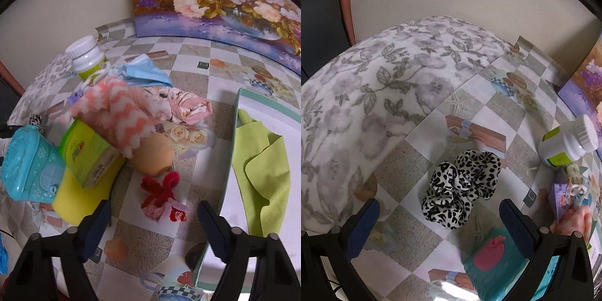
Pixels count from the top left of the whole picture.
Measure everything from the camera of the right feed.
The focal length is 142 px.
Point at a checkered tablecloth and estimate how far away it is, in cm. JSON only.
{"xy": [496, 108], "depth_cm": 20.7}
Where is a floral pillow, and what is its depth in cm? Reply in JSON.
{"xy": [353, 103], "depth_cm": 18.3}
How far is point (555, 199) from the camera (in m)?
0.131
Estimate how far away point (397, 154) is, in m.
0.169
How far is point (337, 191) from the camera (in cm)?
14.8
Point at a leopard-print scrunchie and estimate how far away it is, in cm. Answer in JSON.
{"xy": [461, 188], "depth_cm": 14.0}
